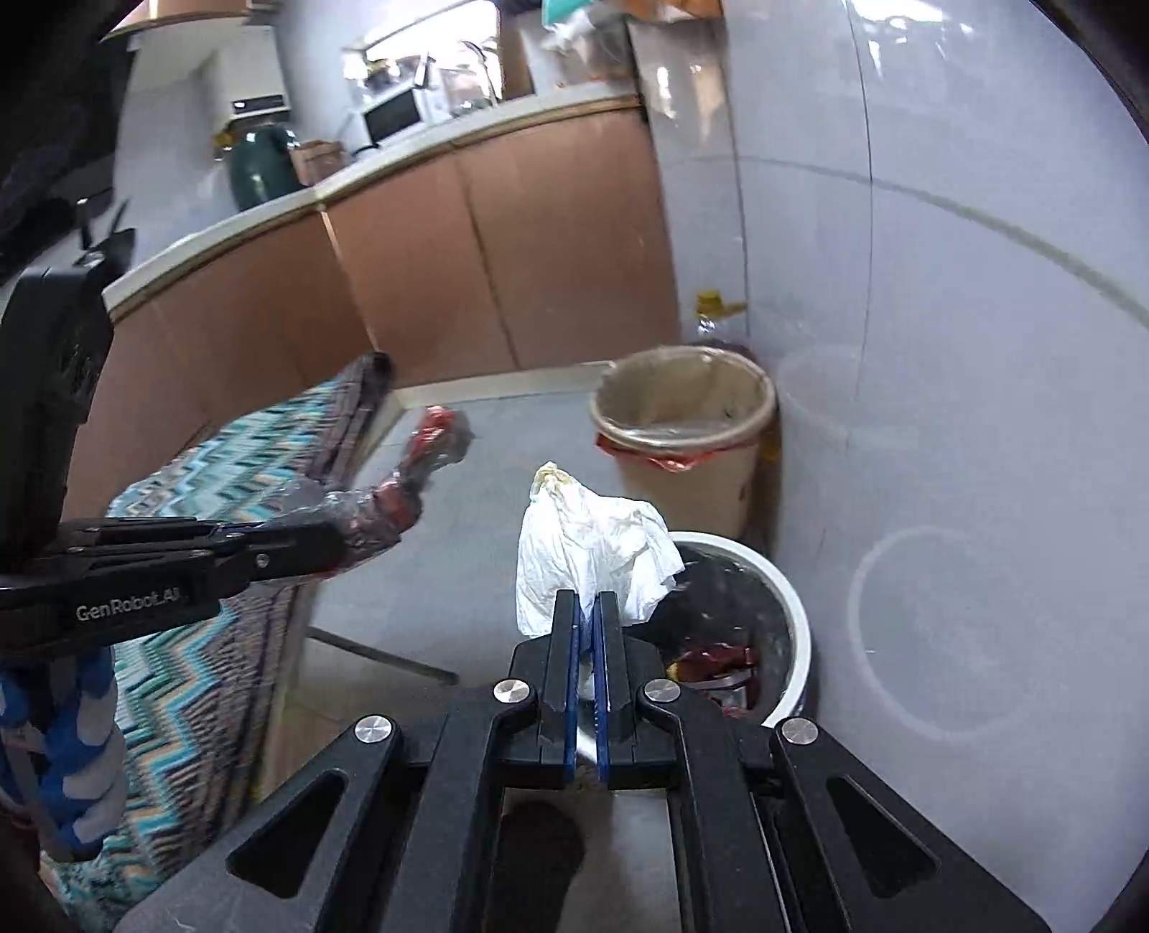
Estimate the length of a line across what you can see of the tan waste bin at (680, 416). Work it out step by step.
Actual span ≈ 23.5 cm
Edge pixels: (591, 411), (756, 455)
Span in the image = √((756 - 591)² + (455 - 411)²) = 171 px
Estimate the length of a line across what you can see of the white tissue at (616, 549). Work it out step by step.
Actual span ≈ 5.0 cm
Edge pixels: (518, 549), (676, 549)
Span in the image = 676 - 518 = 158 px
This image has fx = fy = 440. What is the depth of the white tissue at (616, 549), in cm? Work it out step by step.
Distance from the camera = focal length × actual span / span in the image = 440 × 5.0 / 158 = 13.9 cm
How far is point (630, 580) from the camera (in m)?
0.134
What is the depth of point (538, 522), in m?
0.144
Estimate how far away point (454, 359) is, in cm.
119.0
